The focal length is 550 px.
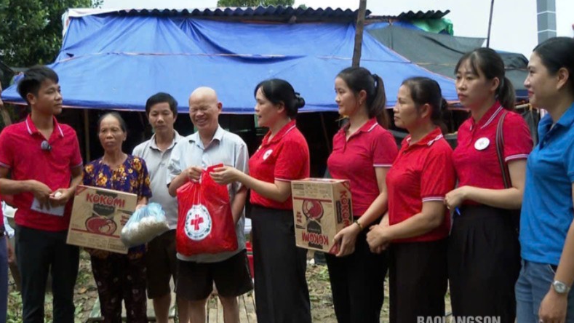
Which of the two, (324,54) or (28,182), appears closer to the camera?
(28,182)

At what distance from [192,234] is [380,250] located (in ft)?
3.59

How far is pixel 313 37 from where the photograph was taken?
944 cm

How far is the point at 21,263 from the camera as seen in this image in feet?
10.5

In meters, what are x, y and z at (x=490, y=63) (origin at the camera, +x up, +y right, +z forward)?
(0.42, 0.87, 2.41)

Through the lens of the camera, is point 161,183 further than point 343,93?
Yes

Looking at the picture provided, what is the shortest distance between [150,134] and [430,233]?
248 inches

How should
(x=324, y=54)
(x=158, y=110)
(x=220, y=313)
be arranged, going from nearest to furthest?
(x=158, y=110), (x=220, y=313), (x=324, y=54)

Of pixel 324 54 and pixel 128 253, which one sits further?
pixel 324 54

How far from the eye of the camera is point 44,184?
3.16 meters

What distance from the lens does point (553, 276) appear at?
204 cm

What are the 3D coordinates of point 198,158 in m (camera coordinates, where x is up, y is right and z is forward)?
(0.02, -0.55, 3.41)

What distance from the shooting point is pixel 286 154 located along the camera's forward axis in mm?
3053

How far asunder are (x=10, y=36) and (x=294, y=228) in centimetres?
1211

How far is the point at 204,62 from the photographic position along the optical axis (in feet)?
27.2

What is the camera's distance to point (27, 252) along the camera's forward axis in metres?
3.19

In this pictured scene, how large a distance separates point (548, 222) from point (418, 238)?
0.61 m

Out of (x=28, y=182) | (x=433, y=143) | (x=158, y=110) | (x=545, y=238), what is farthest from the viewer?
(x=158, y=110)

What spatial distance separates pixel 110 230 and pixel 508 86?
2224 mm

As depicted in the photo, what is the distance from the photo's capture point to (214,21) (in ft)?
30.7

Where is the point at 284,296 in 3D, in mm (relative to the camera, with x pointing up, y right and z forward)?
(-763, -13, 3127)

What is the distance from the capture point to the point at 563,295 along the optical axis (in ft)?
6.41

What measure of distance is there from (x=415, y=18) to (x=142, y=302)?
27.9 feet
